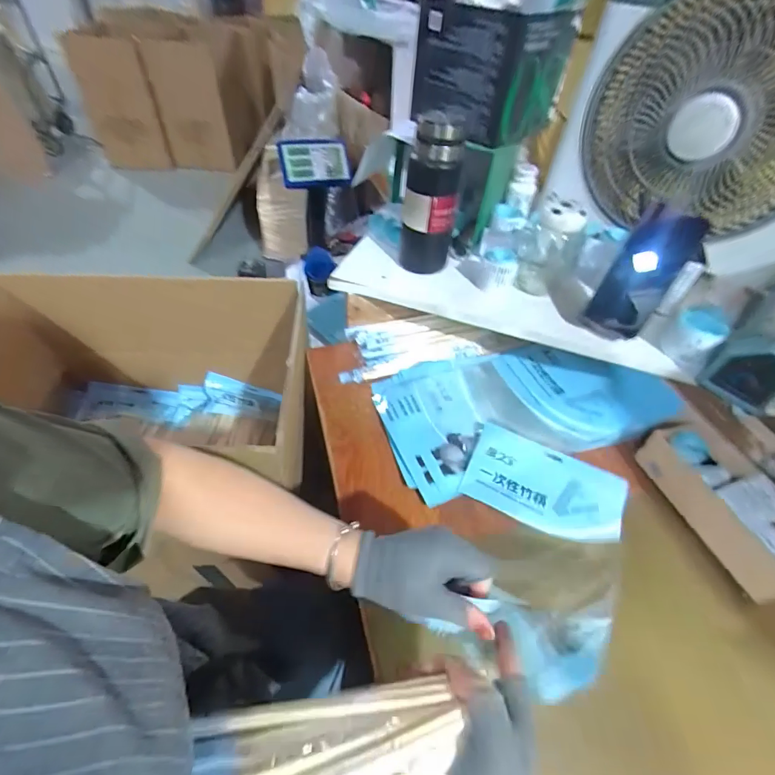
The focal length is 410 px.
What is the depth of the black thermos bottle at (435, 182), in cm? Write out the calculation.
Endpoints: (443, 111), (418, 274)
Actual size ≈ 24.4 cm
Apparent size = √((443 − 418)² + (274 − 111)²) = 165 px
Distance from the camera = focal length × actual size / apparent size = 410 × 24.4 / 165 = 60.6 cm
